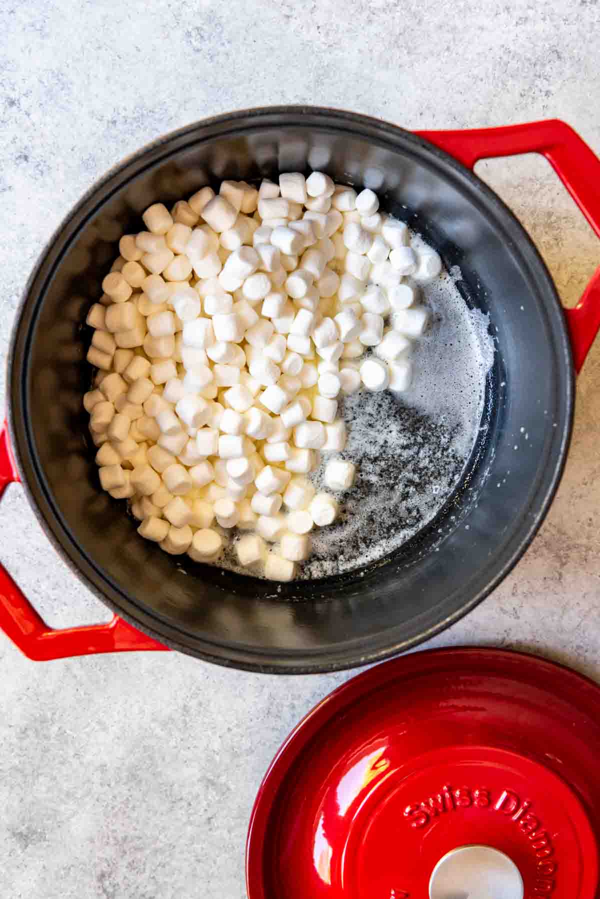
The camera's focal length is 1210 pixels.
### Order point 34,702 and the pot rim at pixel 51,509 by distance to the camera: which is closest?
The pot rim at pixel 51,509

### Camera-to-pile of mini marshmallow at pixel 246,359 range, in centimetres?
58.2 centimeters

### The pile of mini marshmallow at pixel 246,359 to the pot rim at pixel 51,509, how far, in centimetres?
12.1 centimeters

